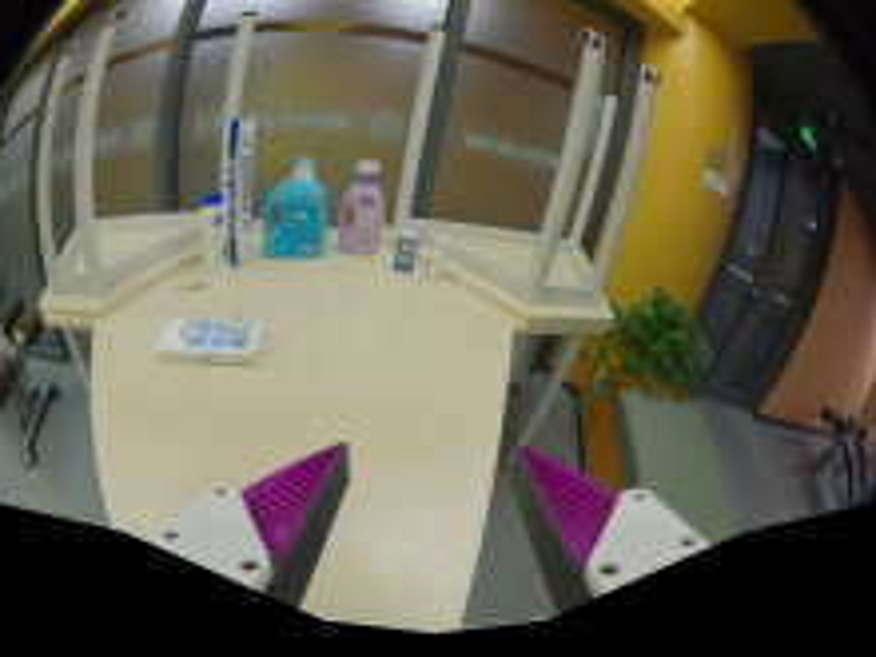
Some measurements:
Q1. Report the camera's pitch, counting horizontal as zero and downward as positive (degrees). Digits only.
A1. 33

